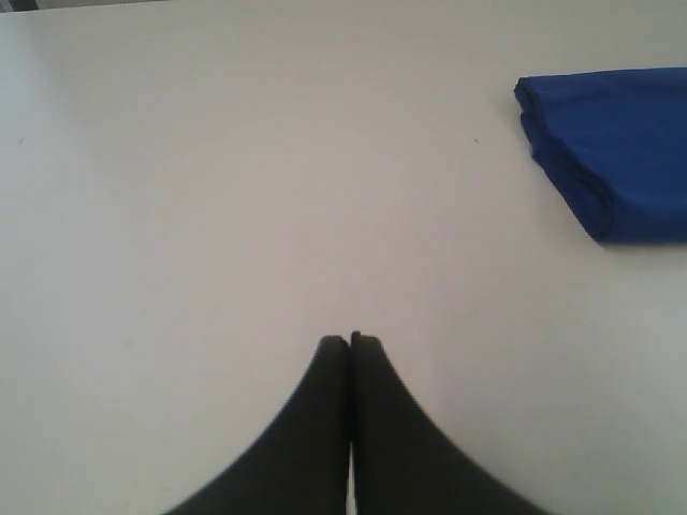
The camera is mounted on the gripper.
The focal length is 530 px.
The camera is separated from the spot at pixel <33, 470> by 22 centimetres.
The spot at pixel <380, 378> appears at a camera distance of 9 centimetres.
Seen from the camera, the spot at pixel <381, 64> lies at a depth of 50 centimetres.
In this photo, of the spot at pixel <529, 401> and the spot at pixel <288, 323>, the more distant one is the spot at pixel <288, 323>.
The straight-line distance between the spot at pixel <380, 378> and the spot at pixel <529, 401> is 17 centimetres.
